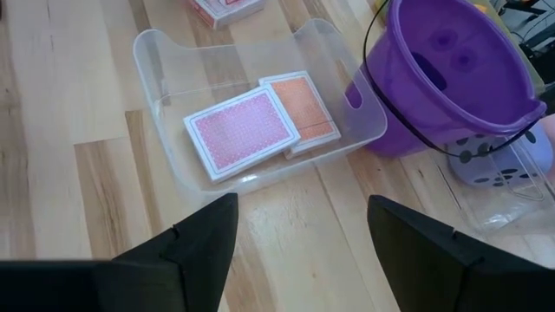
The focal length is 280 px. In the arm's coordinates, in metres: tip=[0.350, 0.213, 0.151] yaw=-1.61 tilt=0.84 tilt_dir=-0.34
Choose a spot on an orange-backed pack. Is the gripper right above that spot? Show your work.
Orange-backed pack: pixel (303, 109)
Where the gripper would land: (232, 251)
Offset right in the picture: about 0.063 m
Offset up in the picture: about 0.149 m
Picture right, in the arm's axes = (cos(yaw), sin(yaw)) = (cos(-1.61), sin(-1.61)) = (-0.039, -0.999)
Picture up, in the arm's axes = (-sin(yaw), cos(yaw)) = (0.999, -0.039)
Move = offset right * picture right + offset up * picture up = 0.063 * (-0.039, -0.999) + 0.149 * (0.999, -0.039) = (0.146, -0.069) m
New position = tip + move = (0.350, 0.213) + (0.146, -0.069) = (0.496, 0.144) m
Length of the move = sqrt(0.146^2 + (-0.069)^2) = 0.161 m
Lined up (within 0.02 m)? 0.161 >= 0.02, so no
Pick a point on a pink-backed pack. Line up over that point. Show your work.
Pink-backed pack: pixel (243, 130)
Where the gripper would land: (232, 251)
Offset right in the picture: about -0.003 m
Offset up in the picture: about 0.104 m
Picture right, in the arm's axes = (cos(yaw), sin(yaw)) = (cos(-1.61), sin(-1.61)) = (-0.039, -0.999)
Picture up, in the arm's axes = (-sin(yaw), cos(yaw)) = (0.999, -0.039)
Move = offset right * picture right + offset up * picture up = -0.003 * (-0.039, -0.999) + 0.104 * (0.999, -0.039) = (0.104, -0.001) m
New position = tip + move = (0.350, 0.213) + (0.104, -0.001) = (0.454, 0.212) m
Length of the move = sqrt(0.104^2 + (-0.001)^2) = 0.104 m
Lined up already (within 0.02 m)? 0.104 >= 0.02, so no
